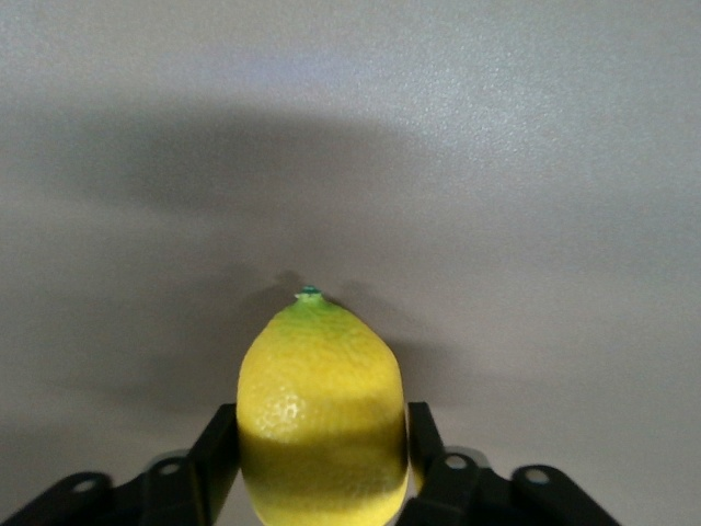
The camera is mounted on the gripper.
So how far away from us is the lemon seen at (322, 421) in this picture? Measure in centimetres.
I'd say 12.6 cm.
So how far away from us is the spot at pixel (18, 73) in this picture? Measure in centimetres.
I'd say 14.6 cm.
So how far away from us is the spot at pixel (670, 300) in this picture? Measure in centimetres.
I'd say 17.1 cm.
